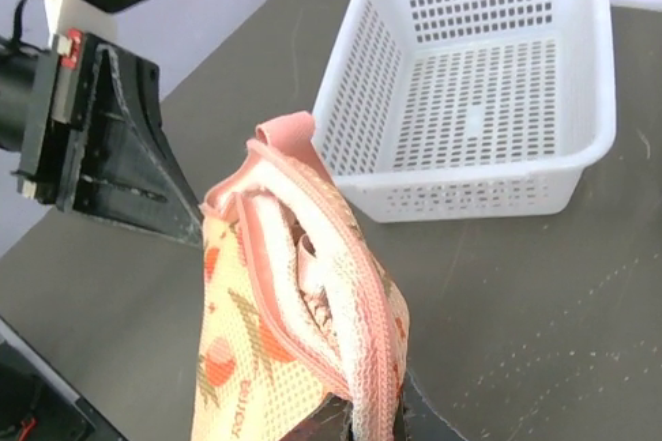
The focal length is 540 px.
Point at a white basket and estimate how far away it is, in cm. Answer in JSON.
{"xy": [466, 101], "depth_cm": 60.4}
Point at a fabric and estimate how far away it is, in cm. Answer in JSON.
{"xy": [305, 316], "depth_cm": 12.5}
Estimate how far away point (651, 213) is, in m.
0.471
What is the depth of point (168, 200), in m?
0.320
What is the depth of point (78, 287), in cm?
63.3
